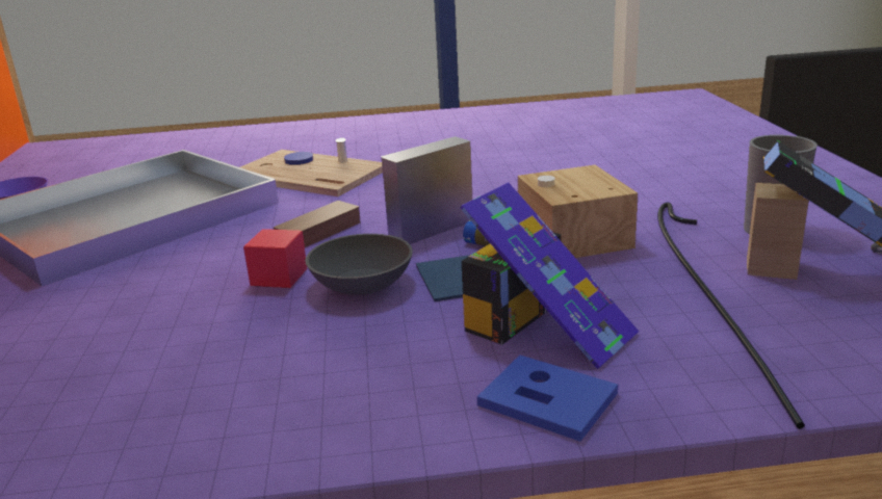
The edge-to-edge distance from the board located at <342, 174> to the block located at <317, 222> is 8 cm.
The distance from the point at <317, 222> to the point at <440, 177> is 16 cm.
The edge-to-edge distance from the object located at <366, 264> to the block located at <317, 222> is 7 cm.
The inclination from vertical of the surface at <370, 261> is 51 degrees.
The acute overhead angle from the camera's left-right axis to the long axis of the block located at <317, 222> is 50 degrees.
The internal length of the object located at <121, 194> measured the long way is 32 cm.
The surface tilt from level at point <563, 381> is 0 degrees.
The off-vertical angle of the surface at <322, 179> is 89 degrees.
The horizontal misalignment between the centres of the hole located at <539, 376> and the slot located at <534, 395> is 3 cm.
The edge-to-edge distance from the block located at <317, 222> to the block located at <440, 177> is 7 cm.
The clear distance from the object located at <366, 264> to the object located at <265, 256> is 2 cm.
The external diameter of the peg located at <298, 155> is 5 cm.
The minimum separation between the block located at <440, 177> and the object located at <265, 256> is 11 cm.
